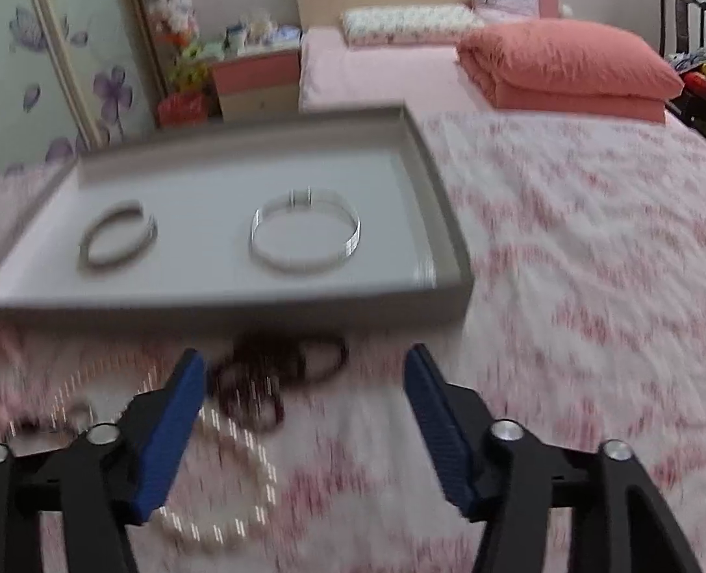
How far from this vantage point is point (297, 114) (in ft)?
1.059

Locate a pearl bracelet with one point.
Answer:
[236,493]

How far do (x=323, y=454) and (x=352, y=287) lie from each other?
0.316ft

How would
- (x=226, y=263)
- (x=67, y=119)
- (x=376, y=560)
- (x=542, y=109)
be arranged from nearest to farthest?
(x=376, y=560) → (x=226, y=263) → (x=542, y=109) → (x=67, y=119)

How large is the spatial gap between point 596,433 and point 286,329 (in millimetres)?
161

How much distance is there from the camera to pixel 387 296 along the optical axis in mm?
178

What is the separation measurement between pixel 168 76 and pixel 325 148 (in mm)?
2186

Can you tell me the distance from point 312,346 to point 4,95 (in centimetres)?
142.8

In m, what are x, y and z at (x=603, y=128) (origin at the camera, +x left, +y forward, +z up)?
(-0.284, 0.355, 0.165)

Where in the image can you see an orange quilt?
(567, 78)

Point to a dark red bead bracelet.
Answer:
[281, 370]

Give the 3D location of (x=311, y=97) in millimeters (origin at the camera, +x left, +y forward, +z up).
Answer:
(126, 1198, 616)

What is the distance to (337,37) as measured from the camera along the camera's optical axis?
1681 mm

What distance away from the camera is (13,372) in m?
0.185

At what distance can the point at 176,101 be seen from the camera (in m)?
1.795

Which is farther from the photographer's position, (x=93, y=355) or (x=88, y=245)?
(x=88, y=245)

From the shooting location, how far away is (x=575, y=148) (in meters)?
0.323

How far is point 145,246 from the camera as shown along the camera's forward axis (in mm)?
256

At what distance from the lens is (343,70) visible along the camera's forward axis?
1.343 meters

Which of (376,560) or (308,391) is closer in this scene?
(376,560)
